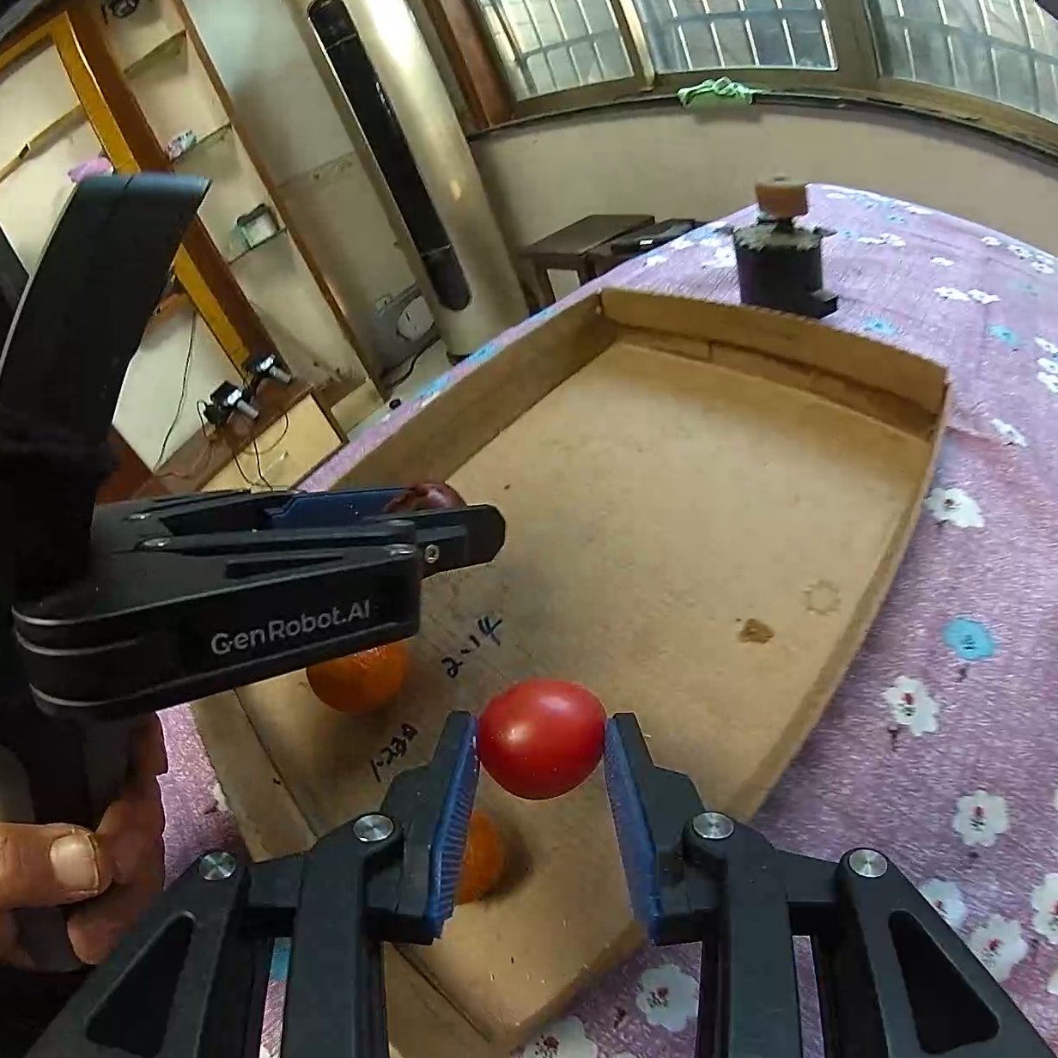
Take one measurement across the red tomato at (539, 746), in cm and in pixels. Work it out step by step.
Actual size ~ 3.0 cm
Edges: (535, 799), (546, 679)
Size in the image = sqrt((546 - 535)**2 + (799 - 679)**2) = 121 px
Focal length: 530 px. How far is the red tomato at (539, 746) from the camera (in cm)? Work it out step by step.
Distance = focal length * actual size / size in the image = 530 * 3.0 / 121 = 13.1 cm
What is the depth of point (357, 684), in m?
0.17
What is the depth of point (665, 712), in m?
0.16
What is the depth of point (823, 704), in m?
0.11
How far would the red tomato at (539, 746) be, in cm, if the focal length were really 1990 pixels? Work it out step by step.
Distance = focal length * actual size / size in the image = 1990 * 3.0 / 121 = 49.3 cm
